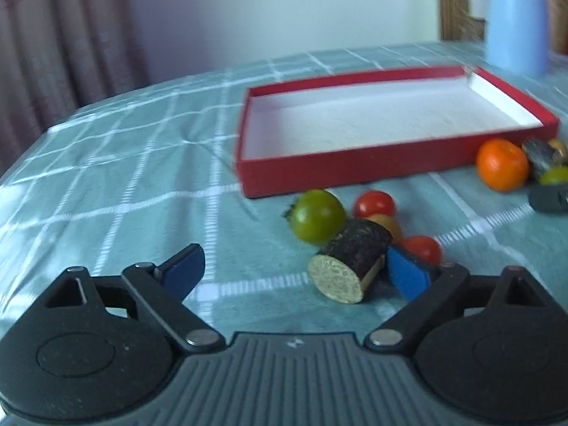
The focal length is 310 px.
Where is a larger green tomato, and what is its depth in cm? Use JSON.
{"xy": [318, 216], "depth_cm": 18.6}
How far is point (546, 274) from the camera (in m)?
0.135
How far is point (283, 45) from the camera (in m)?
1.169
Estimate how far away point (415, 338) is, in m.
0.061
